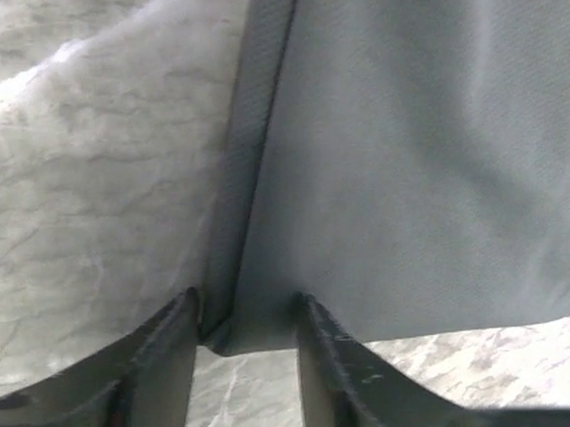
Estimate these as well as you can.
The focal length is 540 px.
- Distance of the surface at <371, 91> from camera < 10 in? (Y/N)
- Y.
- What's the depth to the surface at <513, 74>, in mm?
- 153 mm.
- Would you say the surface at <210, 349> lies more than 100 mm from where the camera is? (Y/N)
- Y.
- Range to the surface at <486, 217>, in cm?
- 17.0 cm.
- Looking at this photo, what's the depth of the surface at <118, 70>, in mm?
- 116 mm.
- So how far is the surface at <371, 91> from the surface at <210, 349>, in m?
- 0.084 m.
